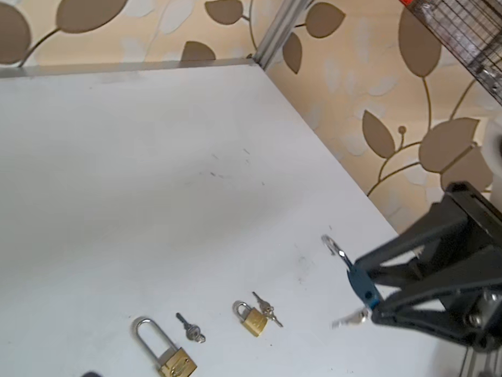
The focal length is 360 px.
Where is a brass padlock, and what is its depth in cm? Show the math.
Position in the image: (255, 320)
Opposite edges: (234, 303), (263, 329)
Apparent span = sqrt((263 - 234)^2 + (329 - 303)^2) = 39 px
True span: about 4.7 cm
Depth = focal length * true span / apparent span = 360 * 4.7 / 39 = 43.4 cm
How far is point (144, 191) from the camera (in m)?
0.477
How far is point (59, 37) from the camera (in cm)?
51.2
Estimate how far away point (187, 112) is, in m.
0.618
